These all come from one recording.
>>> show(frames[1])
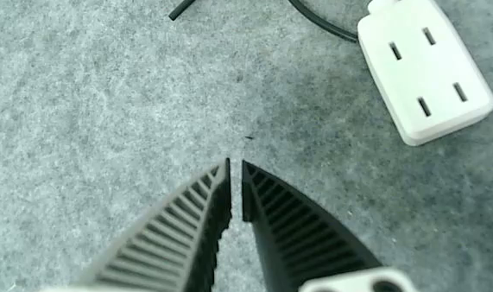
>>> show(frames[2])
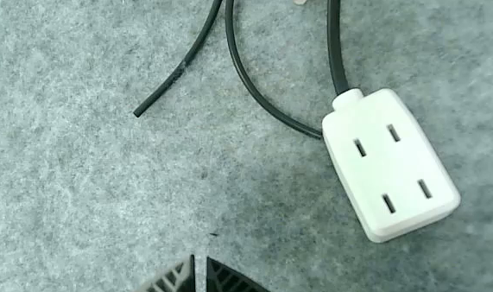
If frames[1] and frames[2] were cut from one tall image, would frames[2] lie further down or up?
up

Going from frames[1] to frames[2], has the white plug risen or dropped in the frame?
dropped

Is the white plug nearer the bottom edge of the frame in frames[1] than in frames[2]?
no

